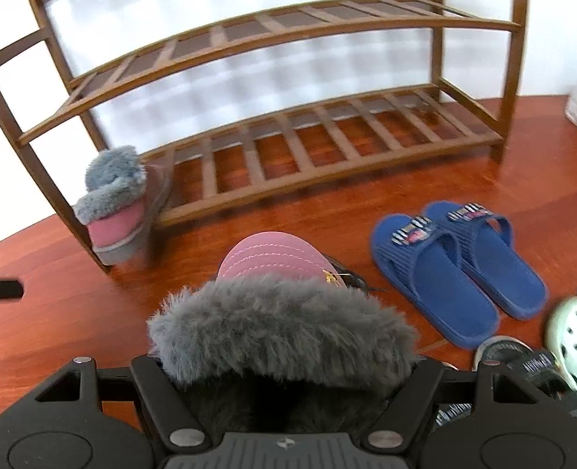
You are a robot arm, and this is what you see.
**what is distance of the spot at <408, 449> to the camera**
That's 0.051m.

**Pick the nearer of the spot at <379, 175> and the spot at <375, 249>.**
Looks like the spot at <375, 249>.

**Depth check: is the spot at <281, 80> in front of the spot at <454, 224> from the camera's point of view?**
Nope.

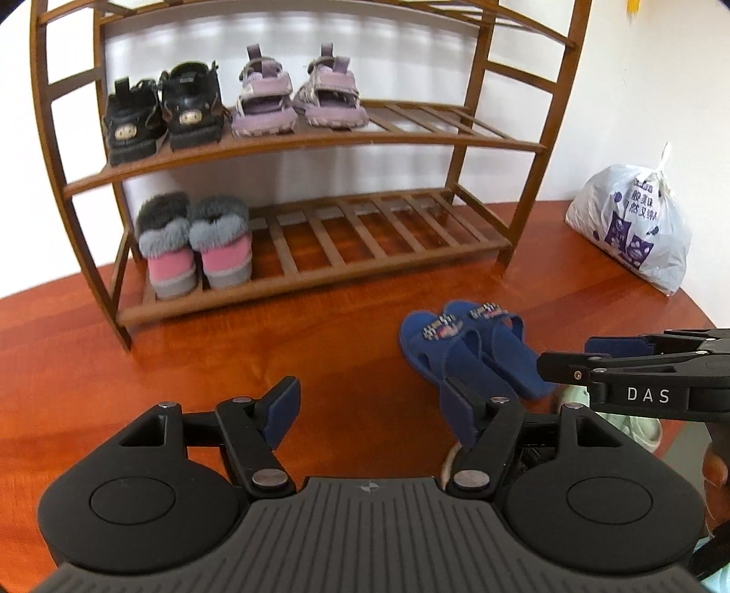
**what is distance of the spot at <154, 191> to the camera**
That's 0.482m.

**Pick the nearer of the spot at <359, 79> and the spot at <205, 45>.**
Looks like the spot at <205, 45>.

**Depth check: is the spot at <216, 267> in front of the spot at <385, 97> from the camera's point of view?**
Yep.

